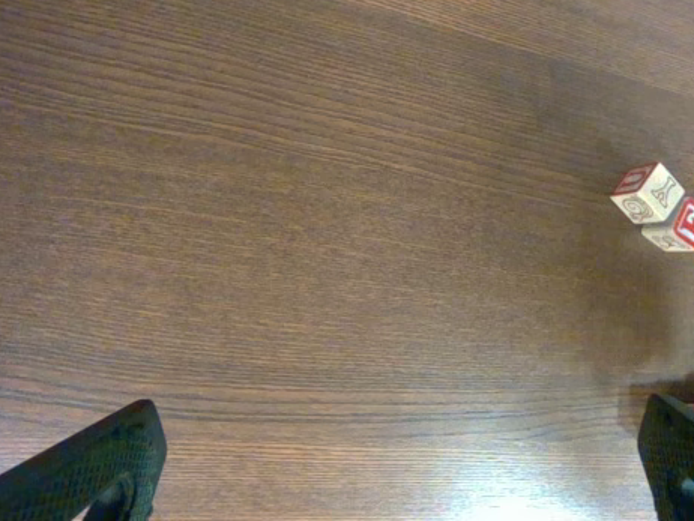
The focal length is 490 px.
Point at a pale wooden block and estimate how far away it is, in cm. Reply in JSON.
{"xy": [649, 191], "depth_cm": 33.6}
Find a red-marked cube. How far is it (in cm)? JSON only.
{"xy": [679, 236], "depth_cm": 34.5}
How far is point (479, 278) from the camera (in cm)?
33.2
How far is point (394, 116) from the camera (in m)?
0.315
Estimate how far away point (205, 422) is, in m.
0.281
